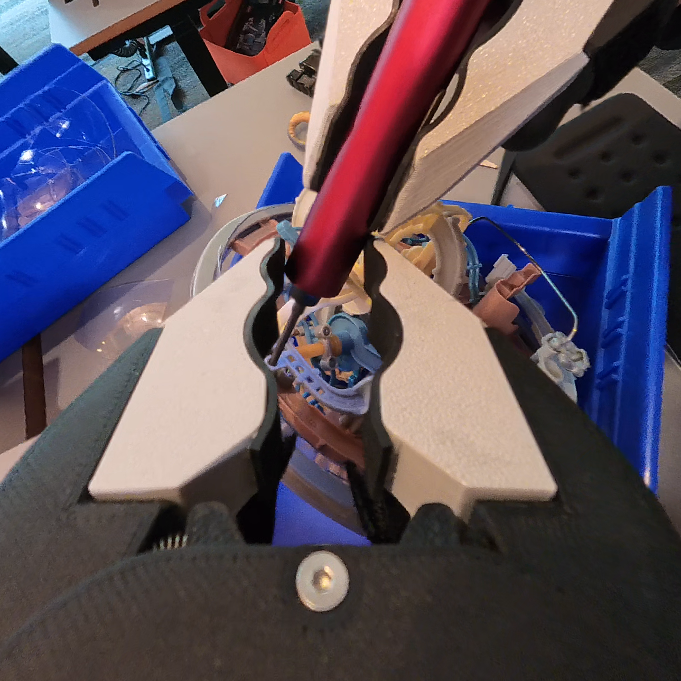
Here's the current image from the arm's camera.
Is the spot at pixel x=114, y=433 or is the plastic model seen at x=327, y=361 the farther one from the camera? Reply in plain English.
The plastic model seen at x=327, y=361, it's more distant.
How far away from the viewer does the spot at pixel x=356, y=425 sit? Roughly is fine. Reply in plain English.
It's 171 mm away.
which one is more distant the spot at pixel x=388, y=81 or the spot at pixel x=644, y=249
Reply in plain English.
The spot at pixel x=644, y=249 sits farther back.
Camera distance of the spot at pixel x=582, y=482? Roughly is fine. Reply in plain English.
It's 68 mm away.
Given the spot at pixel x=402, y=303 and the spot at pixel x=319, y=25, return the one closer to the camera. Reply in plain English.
The spot at pixel x=402, y=303, I think.
